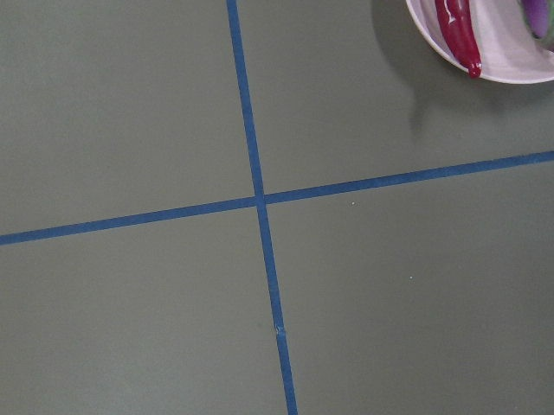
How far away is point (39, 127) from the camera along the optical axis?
41.8 centimetres

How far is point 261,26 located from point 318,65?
0.226 feet

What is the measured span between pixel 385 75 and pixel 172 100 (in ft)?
0.712

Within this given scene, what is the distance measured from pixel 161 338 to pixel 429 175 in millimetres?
323

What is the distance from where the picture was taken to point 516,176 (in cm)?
40.4

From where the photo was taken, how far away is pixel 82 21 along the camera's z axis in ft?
1.351

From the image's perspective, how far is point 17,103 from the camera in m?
0.417

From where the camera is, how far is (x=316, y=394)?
1.373 ft

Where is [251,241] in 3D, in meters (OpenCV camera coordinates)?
(-0.027, 0.033, 0.415)

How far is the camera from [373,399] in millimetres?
417

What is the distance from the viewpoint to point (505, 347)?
411 millimetres

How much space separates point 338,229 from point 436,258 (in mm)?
104

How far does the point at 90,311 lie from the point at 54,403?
108 millimetres

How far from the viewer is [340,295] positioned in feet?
1.358

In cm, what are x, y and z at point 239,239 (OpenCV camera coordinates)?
(-3.9, 3.0, 41.5)

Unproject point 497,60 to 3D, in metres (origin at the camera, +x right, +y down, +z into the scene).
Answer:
(0.214, -0.146, 0.390)

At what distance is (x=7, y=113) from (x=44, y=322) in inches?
8.80

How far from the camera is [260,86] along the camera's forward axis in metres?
0.409
